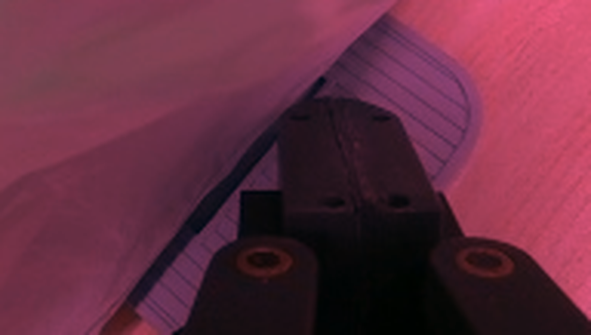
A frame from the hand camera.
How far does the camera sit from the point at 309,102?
4.4 inches
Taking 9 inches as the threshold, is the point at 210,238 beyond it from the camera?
No
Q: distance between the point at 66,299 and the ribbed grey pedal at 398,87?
2.7 inches
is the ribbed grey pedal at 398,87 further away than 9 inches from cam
No
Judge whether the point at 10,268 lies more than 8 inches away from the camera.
No
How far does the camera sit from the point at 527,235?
4.5 inches
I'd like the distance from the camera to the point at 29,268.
4.6 inches
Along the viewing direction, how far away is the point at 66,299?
4.6 inches
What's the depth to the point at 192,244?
4.5 inches
